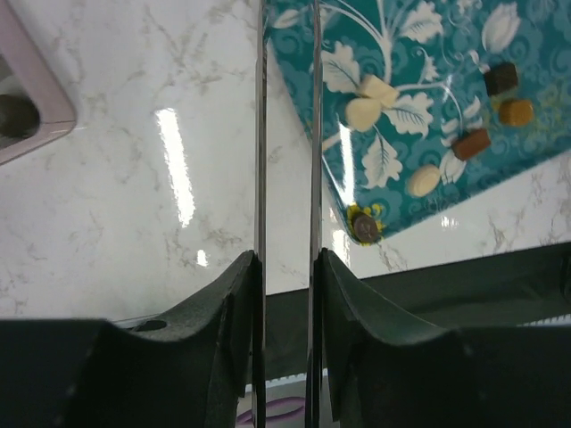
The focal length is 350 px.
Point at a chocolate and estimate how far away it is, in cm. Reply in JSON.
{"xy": [476, 142], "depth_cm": 36.3}
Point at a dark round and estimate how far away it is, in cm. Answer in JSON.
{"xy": [366, 229], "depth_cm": 37.2}
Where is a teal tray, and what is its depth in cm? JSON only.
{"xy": [431, 49], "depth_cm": 34.2}
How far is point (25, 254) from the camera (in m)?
0.34
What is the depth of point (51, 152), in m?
0.32
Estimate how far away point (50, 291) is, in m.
0.36
